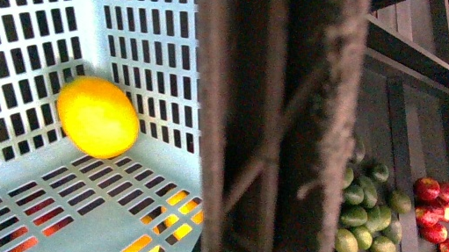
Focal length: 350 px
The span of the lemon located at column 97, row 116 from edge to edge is 2.3 inches.
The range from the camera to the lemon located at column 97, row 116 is 11.2 inches.
